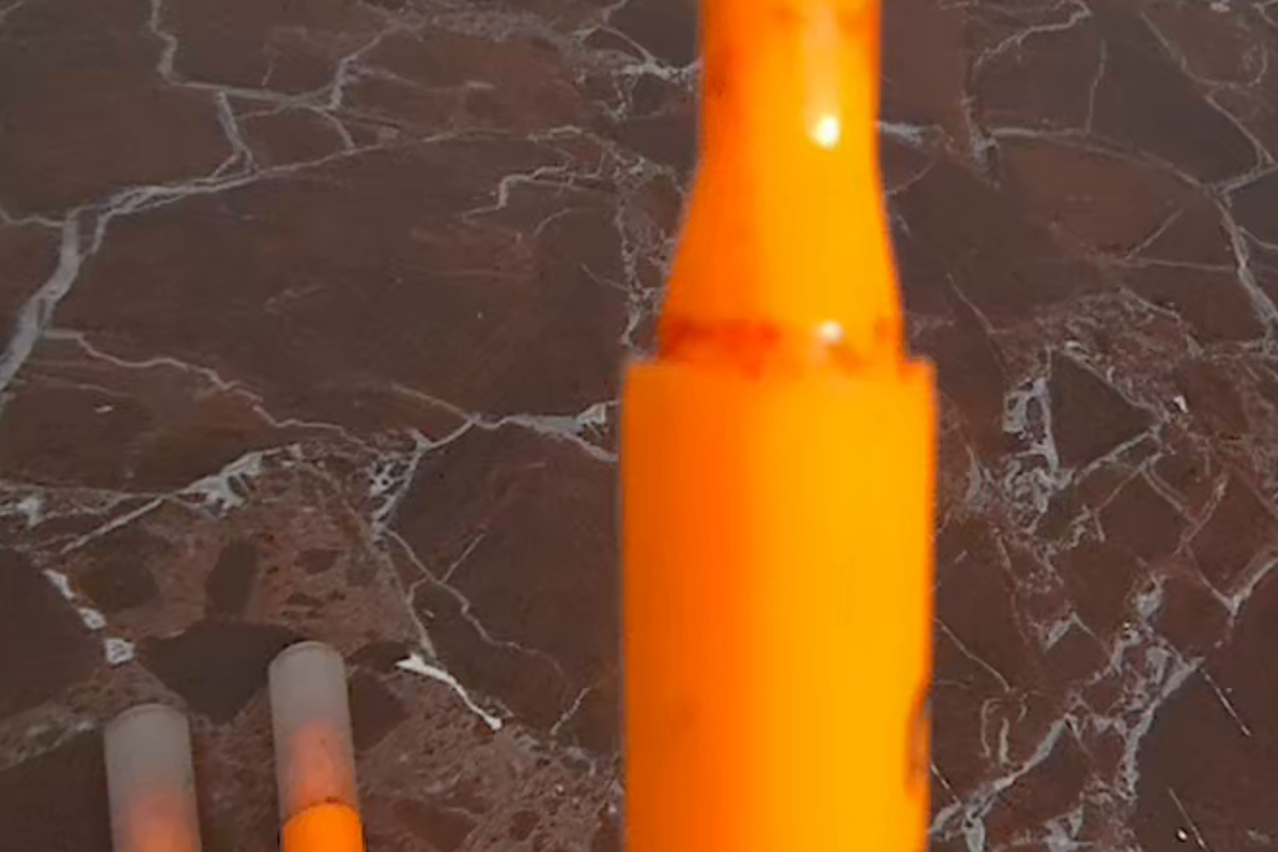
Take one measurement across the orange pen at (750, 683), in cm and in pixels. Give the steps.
Actual size ≈ 1.4 cm
Edge pixels: (625, 683), (931, 683)
Size in pixels = 931 − 625 = 306 px
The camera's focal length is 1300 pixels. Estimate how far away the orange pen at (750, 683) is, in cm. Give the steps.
Depth = focal length × actual size ÷ size in pixels = 1300 × 1.4 ÷ 306 = 5.9 cm
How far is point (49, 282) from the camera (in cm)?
32.6
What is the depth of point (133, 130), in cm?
36.3
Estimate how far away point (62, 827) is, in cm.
25.5
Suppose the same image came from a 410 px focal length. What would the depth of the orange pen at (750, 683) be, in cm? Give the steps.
Depth = focal length × actual size ÷ size in pixels = 410 × 1.4 ÷ 306 = 1.9 cm
